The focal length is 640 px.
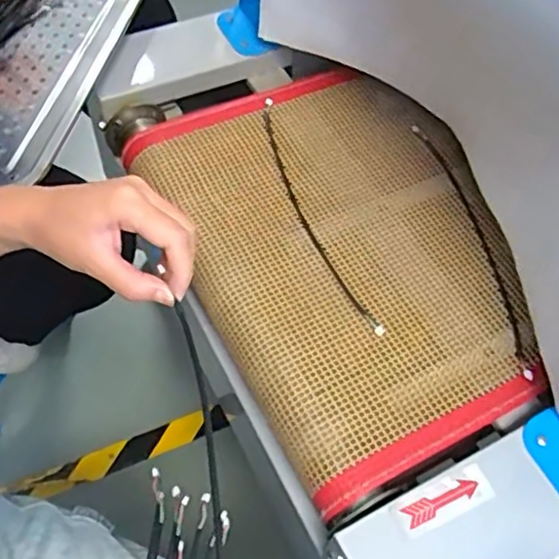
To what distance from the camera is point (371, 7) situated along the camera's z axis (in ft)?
1.680

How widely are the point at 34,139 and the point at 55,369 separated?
2.053 ft

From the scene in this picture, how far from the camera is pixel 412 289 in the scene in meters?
0.533

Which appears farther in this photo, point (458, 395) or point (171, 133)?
point (171, 133)

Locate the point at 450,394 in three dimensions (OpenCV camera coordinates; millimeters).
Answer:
(131, 88, 487)

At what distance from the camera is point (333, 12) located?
56.3 cm

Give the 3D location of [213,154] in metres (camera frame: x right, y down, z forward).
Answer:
(-0.062, -0.119, 0.612)

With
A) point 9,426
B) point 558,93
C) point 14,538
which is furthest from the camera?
point 9,426

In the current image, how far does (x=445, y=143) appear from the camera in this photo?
0.616 metres

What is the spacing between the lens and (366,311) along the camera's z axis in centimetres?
52.1

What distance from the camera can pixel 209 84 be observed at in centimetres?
65.9

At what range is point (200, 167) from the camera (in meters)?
0.605

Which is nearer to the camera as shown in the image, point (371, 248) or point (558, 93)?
point (558, 93)

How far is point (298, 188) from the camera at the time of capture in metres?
0.592

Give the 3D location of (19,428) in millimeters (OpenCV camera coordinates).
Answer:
(-420, 242, 1050)

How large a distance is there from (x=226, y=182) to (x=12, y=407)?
2.198 feet

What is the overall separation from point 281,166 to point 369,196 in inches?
3.45

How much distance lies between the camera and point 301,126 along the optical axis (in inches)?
24.91

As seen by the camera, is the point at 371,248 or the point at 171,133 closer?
the point at 371,248

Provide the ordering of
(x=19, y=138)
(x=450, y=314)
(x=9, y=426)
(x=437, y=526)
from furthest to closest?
1. (x=9, y=426)
2. (x=19, y=138)
3. (x=450, y=314)
4. (x=437, y=526)

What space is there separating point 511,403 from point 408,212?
0.628 feet

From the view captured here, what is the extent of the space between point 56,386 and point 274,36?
739mm

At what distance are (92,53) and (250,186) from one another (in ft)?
0.801
